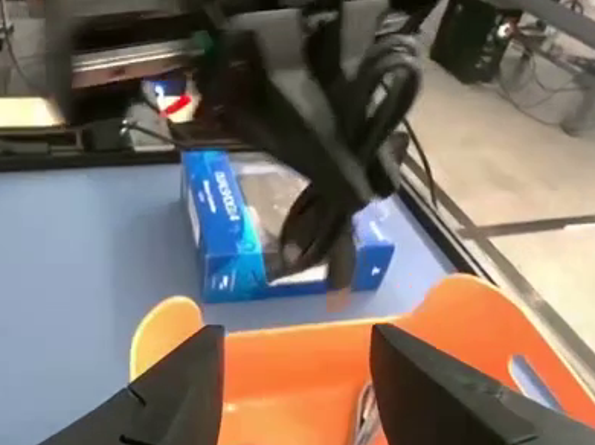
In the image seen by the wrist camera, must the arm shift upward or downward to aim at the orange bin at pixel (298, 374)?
Go down to aim at the orange bin at pixel (298, 374).
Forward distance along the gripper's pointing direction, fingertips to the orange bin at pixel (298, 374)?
I'd say 247 mm.
